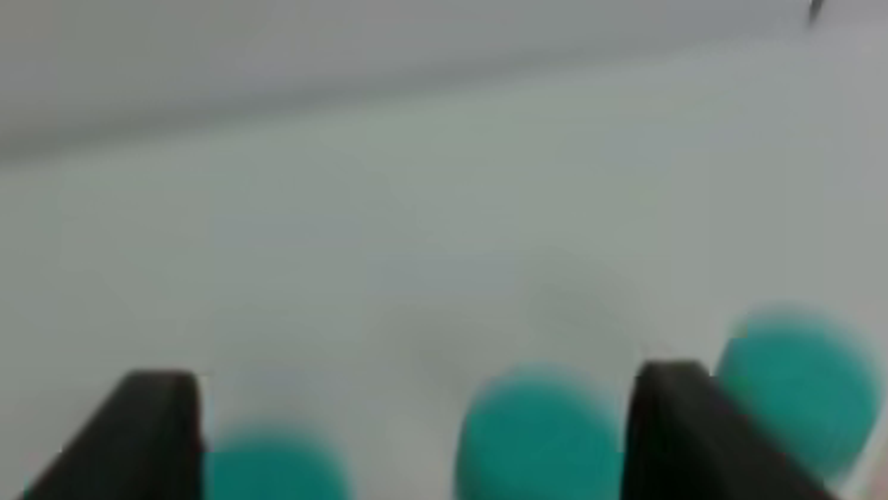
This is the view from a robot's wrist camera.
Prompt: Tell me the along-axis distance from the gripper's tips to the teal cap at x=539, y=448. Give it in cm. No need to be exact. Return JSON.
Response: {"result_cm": 4}

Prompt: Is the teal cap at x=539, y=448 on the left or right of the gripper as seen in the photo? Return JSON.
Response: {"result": "right"}

